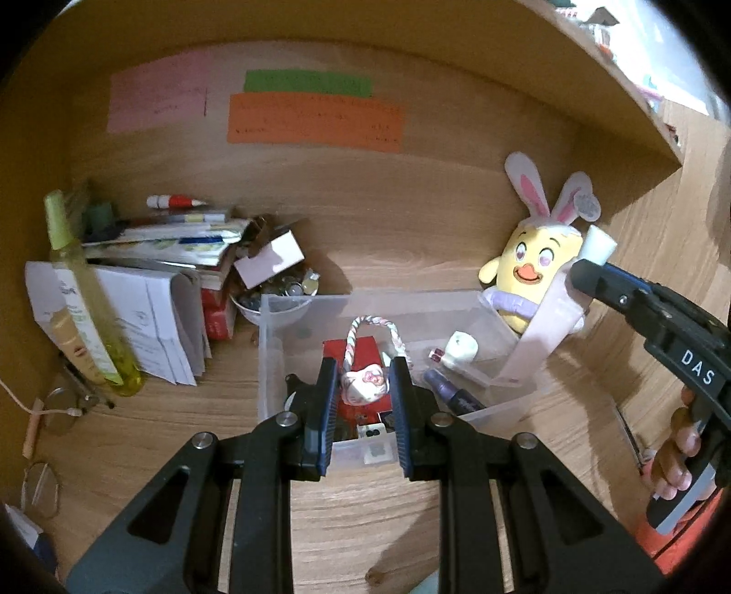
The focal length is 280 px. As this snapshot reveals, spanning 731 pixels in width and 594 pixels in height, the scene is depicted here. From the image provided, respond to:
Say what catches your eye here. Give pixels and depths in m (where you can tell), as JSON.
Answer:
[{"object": "bowl", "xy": [274, 302], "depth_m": 0.264}, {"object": "purple marker", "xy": [450, 393], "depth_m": 0.258}, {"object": "yellow-green bottle", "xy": [78, 283]}, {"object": "red box", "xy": [359, 357]}, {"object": "clear plastic bin", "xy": [274, 347]}, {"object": "yellow chick plush", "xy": [532, 270], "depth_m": 0.333}]

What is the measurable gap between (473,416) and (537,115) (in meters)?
0.42

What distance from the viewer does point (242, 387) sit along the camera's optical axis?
0.26 m

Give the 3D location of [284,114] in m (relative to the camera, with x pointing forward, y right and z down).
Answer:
(0.255, -0.089, -0.201)

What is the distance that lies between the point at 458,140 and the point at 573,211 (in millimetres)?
206

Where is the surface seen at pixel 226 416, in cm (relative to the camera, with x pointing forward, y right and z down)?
(22.4, -13.1, 11.5)

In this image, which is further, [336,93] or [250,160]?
[250,160]

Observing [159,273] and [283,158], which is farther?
[283,158]

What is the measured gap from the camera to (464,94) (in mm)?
276

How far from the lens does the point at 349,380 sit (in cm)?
12.3

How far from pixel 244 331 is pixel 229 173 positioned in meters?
0.19

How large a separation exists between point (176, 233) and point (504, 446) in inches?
11.18

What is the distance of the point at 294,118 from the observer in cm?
26.1

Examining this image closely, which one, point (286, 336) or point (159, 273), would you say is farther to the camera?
point (286, 336)

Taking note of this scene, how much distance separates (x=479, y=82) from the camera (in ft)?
0.87

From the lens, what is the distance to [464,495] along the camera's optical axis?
1.90 inches

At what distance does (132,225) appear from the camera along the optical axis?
220mm

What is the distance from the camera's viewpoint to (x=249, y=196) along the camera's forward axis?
0.30m
